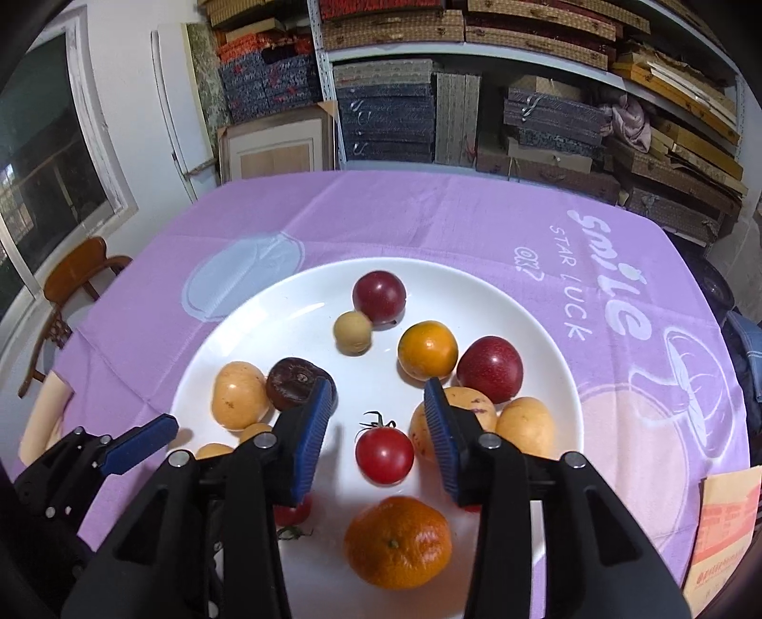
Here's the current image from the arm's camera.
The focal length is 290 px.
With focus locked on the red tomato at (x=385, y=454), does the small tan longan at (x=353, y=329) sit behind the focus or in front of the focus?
behind the focus
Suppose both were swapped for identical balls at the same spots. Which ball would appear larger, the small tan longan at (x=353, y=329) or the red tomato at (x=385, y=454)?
the red tomato
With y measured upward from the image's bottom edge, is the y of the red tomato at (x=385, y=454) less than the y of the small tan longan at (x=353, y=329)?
yes
